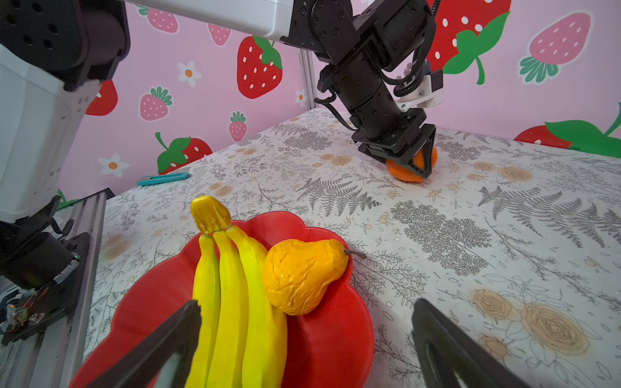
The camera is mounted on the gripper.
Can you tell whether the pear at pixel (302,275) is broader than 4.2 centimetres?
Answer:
yes
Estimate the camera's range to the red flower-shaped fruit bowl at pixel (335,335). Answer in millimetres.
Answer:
~189 millimetres
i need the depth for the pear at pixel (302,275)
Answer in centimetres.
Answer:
~19.6 centimetres
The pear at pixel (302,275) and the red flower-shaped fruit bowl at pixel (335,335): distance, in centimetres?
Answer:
~5.6 centimetres
